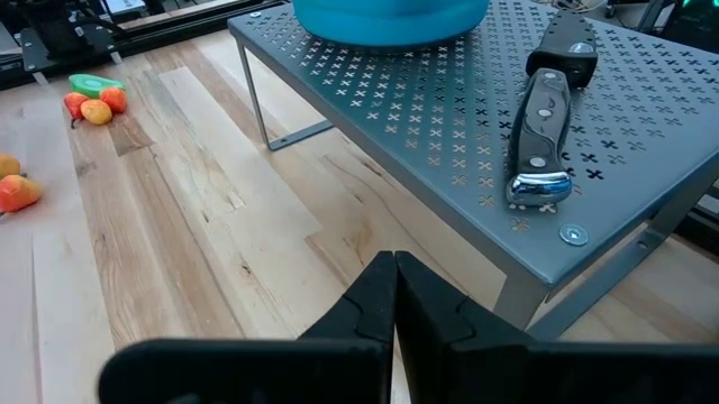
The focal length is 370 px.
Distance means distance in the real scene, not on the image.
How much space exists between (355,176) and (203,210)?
149 millimetres

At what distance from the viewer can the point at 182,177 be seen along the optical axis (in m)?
0.38

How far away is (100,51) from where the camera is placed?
0.57m

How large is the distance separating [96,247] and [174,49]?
435 millimetres

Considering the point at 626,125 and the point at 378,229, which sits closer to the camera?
the point at 626,125

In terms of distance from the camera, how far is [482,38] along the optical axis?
25.6cm

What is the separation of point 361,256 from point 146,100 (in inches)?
15.85

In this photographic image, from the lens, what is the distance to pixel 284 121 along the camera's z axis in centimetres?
44.1

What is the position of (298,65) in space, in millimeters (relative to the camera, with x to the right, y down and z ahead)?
(-41, -92, 241)

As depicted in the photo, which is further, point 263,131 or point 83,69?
point 83,69

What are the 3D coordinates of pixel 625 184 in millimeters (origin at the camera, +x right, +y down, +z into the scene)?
(108, -8, 146)

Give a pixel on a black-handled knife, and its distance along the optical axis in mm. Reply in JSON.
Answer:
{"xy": [543, 124], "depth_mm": 158}

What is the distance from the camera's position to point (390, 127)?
0.613ft

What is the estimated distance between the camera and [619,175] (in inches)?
5.92

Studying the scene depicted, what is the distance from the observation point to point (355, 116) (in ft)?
0.64

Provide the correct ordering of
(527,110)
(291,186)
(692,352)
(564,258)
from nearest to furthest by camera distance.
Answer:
(692,352) < (564,258) < (527,110) < (291,186)

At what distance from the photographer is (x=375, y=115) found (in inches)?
7.68

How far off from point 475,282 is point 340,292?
103 mm
